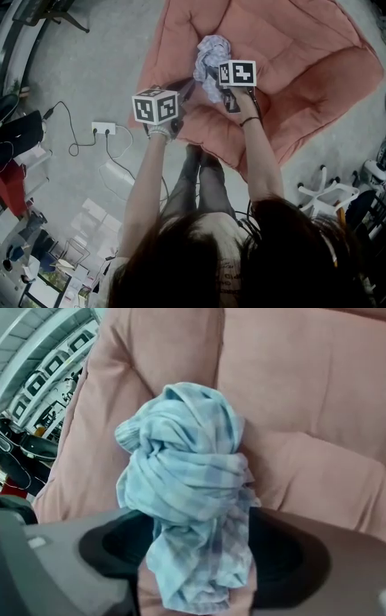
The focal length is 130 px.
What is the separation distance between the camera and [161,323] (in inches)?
3.79

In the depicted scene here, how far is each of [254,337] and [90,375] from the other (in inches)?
8.32

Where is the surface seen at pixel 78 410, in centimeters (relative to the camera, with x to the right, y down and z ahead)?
(-15.9, -6.4, 14.4)

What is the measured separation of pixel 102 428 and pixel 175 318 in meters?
0.145

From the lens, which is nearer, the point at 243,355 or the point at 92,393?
the point at 243,355

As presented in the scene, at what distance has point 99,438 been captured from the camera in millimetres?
137

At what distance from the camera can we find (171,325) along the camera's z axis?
0.098 metres

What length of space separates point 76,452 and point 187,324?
0.664 feet

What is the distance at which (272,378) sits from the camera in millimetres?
102

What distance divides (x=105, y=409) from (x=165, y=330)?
0.112m

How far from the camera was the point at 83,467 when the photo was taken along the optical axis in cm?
14.2

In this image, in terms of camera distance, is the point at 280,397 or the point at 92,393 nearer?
the point at 280,397

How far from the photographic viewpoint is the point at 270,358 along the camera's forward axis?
9.3cm

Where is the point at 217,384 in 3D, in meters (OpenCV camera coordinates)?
(0.031, -0.095, 0.148)

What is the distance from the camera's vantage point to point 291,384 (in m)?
0.094

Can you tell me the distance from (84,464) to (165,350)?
166 mm

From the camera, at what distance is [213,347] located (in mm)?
118

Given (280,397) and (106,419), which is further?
(106,419)

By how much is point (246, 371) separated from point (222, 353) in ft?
0.127

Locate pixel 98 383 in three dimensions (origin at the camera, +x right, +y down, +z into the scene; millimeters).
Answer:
(-122, -96, 133)

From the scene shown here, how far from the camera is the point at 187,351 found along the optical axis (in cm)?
11.7
